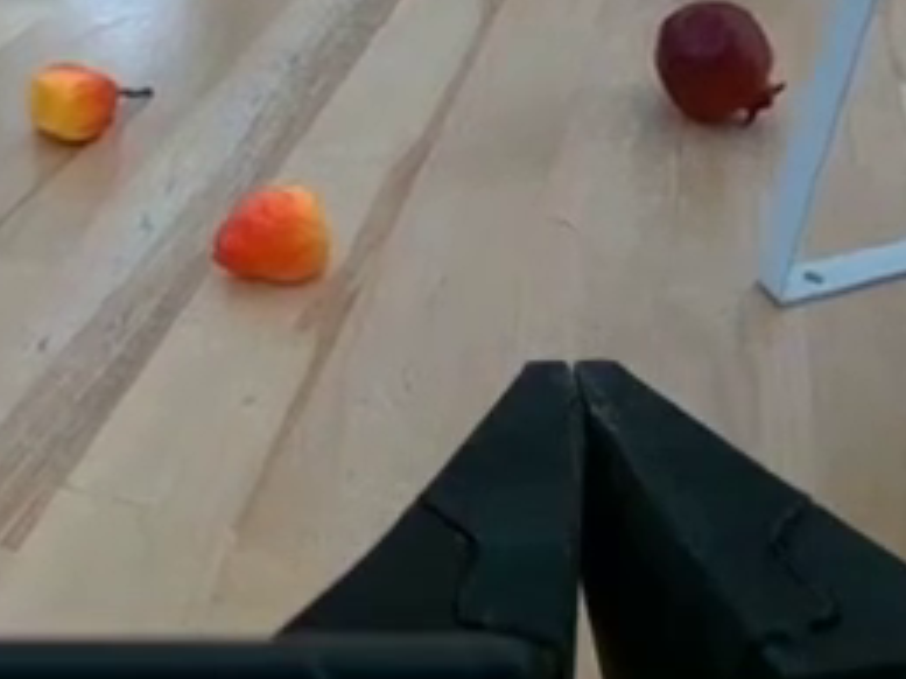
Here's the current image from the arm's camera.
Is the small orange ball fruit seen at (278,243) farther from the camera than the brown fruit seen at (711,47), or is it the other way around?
From the camera's viewpoint, the farther of the small orange ball fruit seen at (278,243) and the brown fruit seen at (711,47) is the brown fruit.
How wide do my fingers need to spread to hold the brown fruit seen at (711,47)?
The span of the brown fruit seen at (711,47) from edge to edge is 4.4 cm.
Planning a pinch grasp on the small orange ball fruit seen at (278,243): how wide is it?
The breadth of the small orange ball fruit seen at (278,243) is about 3.4 cm.
